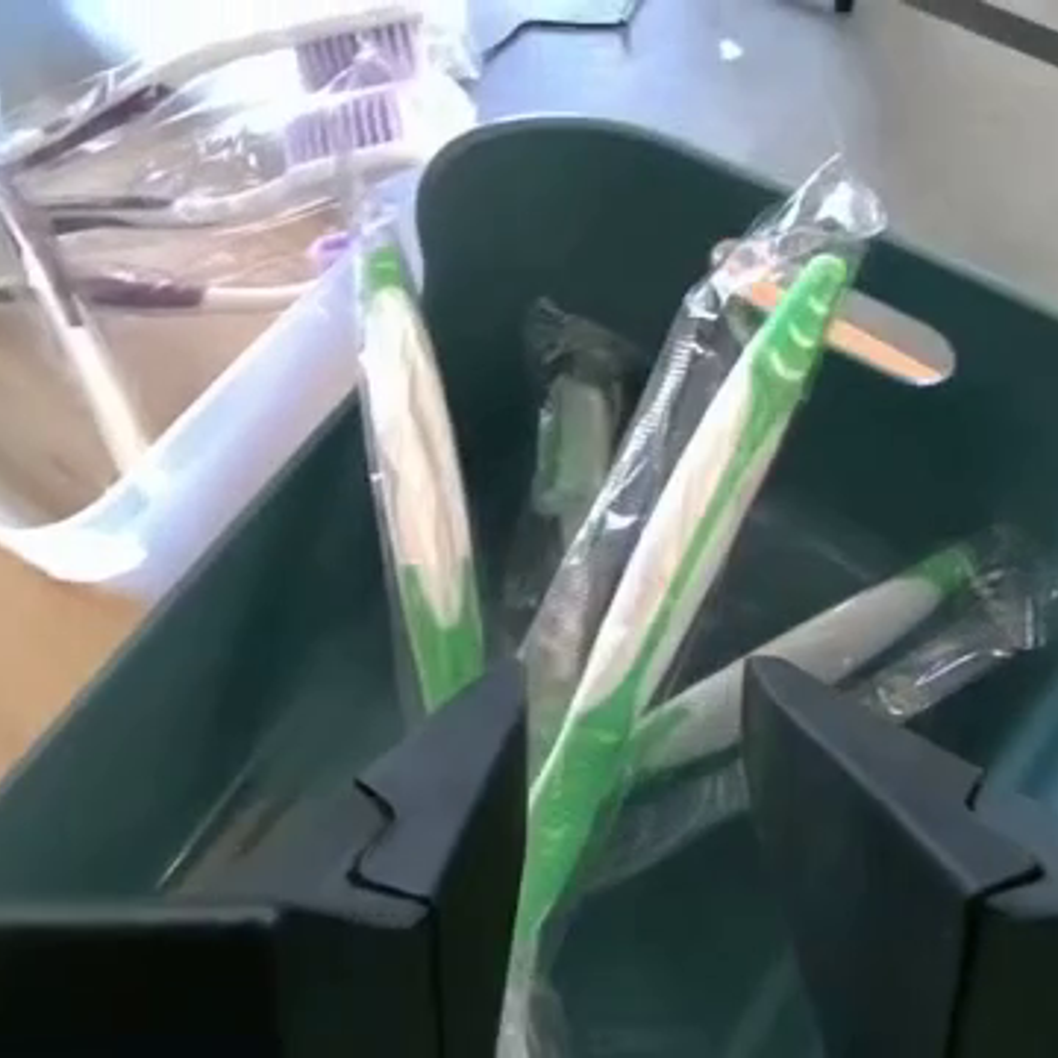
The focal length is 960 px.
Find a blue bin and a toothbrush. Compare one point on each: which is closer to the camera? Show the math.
Blue bin: pixel (236, 709), depth ≈ 18.7 cm
Toothbrush: pixel (695, 524), depth ≈ 14.5 cm
Compare the depths: 14.5 < 18.7
Answer: toothbrush
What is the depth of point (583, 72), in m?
1.556
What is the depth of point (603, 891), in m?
0.173
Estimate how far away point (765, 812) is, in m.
0.096
